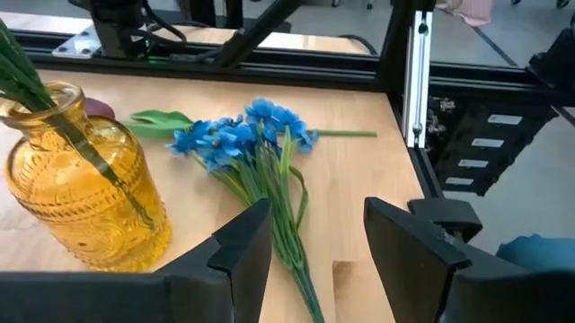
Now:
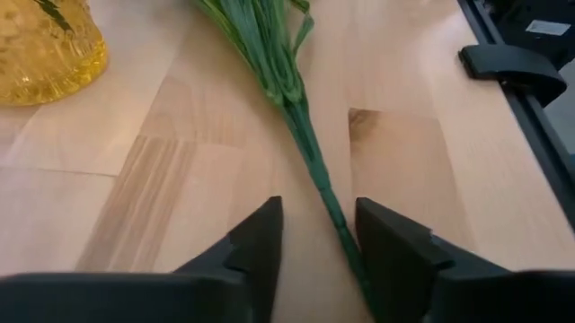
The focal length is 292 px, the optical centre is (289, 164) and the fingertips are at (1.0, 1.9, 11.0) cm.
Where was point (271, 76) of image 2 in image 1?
[285, 251]
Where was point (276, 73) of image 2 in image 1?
[288, 248]
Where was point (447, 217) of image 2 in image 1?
out of view
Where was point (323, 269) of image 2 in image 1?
out of view
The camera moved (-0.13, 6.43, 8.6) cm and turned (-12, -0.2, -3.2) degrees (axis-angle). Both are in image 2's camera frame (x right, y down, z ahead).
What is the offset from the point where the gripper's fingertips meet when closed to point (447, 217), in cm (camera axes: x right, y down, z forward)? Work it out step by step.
In image 1: out of view, so can't triangulate
Estimated depth ≈ 11.8 cm
Right of the camera = (x - centre x) · depth / focal length = (447 - 289) · 11.8 / 292 = 6.4 cm
Down from the camera = (y - centre y) · depth / focal length = (217 - 164) · 11.8 / 292 = 2.1 cm
From the fingertips = (right, down, depth) - fingertips = (6.4, 2.1, 11.8) - (1.0, 1.9, 11.0) = (5.4, 0.2, 0.8) cm
If I closed now, would that point be between the fingertips? no
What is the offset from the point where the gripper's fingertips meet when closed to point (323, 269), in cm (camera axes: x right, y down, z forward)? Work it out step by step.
In image 1: out of view, so can't triangulate
Estimated depth ≈ 10.2 cm
Right of the camera = (x - centre x) · depth / focal length = (323 - 289) · 10.2 / 292 = 1.2 cm
Down from the camera = (y - centre y) · depth / focal length = (269 - 164) · 10.2 / 292 = 3.7 cm
From the fingertips = (right, down, depth) - fingertips = (1.2, 3.7, 10.2) - (1.0, 1.9, 11.0) = (0.2, 1.8, -0.8) cm
If I closed now, would that point be between the fingertips? maybe
